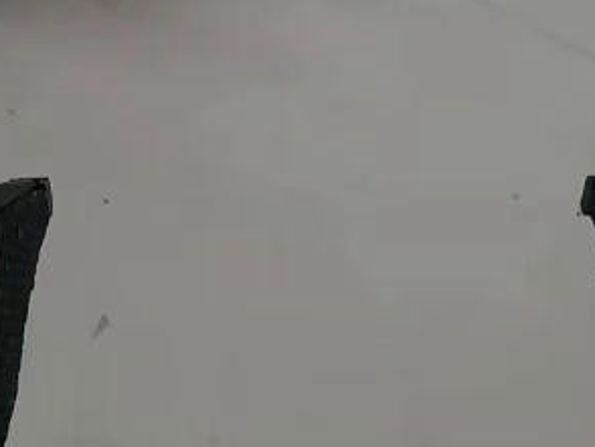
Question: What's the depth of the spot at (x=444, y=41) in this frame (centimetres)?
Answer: Estimated at 31.5 centimeters.

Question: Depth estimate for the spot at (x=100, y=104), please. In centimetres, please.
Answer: Estimated at 26.3 centimeters.

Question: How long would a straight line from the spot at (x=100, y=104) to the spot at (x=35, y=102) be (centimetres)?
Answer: It's about 2.2 centimeters.

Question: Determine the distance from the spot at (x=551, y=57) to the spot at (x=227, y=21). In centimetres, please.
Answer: About 12.9 centimeters, straight-line.

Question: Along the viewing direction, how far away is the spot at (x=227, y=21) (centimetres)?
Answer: Its depth is about 30.3 centimeters.

